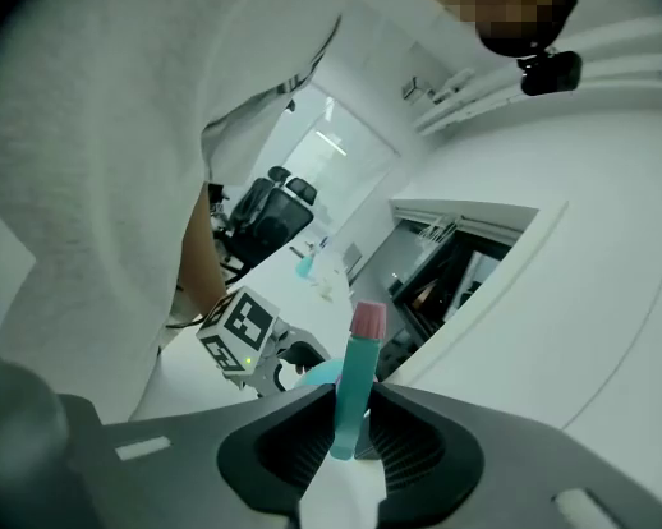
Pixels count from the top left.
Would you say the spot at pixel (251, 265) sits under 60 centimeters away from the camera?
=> no
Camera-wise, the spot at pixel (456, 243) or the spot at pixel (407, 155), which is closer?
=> the spot at pixel (456, 243)
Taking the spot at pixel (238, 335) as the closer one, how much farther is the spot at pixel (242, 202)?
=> 152 centimeters
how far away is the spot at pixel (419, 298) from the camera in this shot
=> 141 centimeters
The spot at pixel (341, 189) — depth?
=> 249 centimeters
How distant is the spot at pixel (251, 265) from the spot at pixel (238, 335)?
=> 145 centimeters
